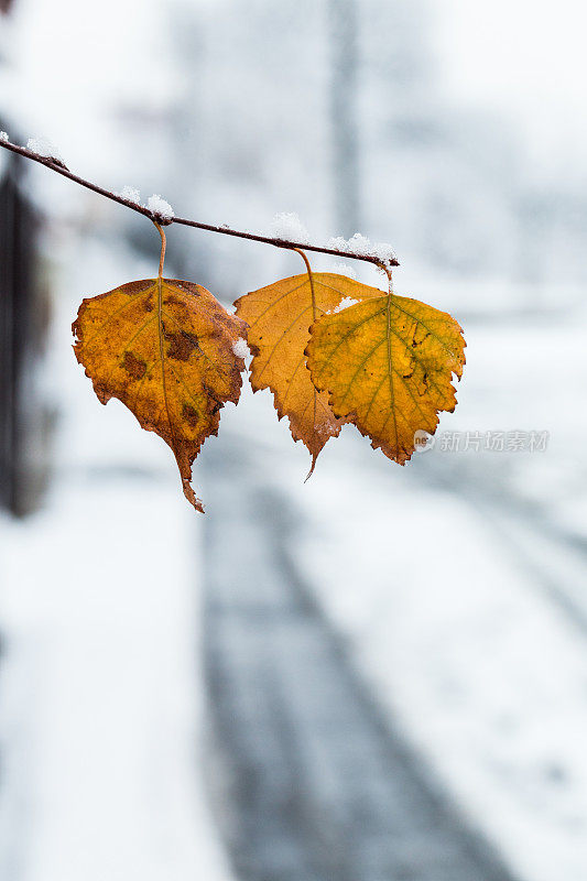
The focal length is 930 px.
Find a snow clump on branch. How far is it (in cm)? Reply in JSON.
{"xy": [363, 248], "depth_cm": 21.4}
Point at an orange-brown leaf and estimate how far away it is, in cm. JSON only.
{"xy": [163, 360], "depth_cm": 20.8}
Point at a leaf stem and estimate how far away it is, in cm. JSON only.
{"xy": [162, 248], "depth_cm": 20.2}
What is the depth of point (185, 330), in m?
0.21
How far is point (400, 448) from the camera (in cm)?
20.1
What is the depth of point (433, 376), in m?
0.20
